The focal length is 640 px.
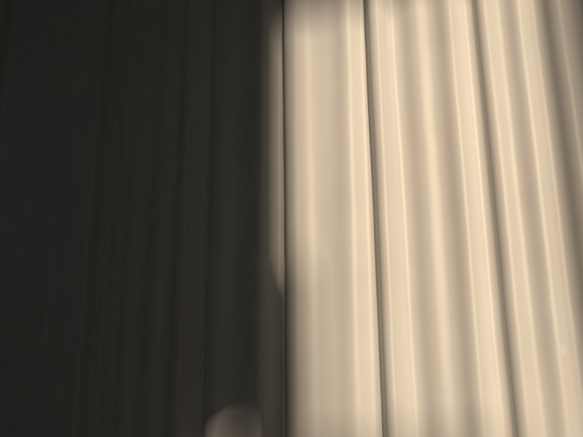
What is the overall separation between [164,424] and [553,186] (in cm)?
267

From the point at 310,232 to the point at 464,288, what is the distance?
998 mm

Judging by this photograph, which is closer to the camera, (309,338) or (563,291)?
(563,291)

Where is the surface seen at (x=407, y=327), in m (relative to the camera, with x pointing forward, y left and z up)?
(3.57, -0.65, -0.61)

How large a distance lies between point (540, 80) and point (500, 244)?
987 millimetres

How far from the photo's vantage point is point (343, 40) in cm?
435

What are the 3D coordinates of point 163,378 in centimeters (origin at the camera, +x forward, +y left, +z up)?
(402, 83, -102)

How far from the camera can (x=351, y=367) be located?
3.54 metres

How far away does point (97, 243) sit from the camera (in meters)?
4.60

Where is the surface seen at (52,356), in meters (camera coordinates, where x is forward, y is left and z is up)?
(4.39, 1.68, -0.96)

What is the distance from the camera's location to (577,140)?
3498 mm

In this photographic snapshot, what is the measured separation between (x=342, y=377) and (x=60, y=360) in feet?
6.82

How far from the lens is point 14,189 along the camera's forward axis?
16.7 ft

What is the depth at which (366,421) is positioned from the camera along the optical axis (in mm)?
3435

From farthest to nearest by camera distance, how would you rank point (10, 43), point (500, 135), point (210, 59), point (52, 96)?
point (10, 43) > point (52, 96) > point (210, 59) > point (500, 135)

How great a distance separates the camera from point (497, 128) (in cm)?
371

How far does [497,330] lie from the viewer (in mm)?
3398

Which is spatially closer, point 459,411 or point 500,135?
point 459,411

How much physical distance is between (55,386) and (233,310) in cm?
144

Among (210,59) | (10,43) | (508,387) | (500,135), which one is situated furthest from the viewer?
(10,43)

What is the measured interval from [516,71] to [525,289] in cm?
128

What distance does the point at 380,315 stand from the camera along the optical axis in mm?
3608

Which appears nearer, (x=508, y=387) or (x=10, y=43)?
(x=508, y=387)
